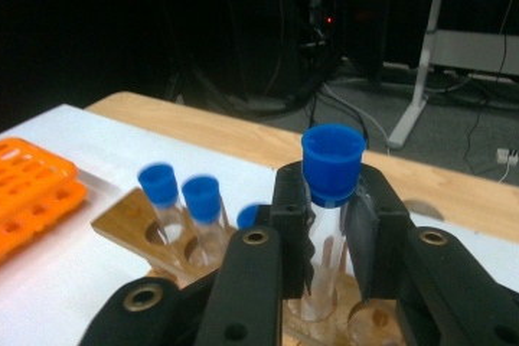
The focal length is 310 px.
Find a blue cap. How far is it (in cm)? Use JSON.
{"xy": [332, 142], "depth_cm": 7.1}
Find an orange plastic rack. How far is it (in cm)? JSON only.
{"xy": [38, 191], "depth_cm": 26.9}
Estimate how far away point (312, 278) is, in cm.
9.7
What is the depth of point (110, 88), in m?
1.25
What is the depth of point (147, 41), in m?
1.37
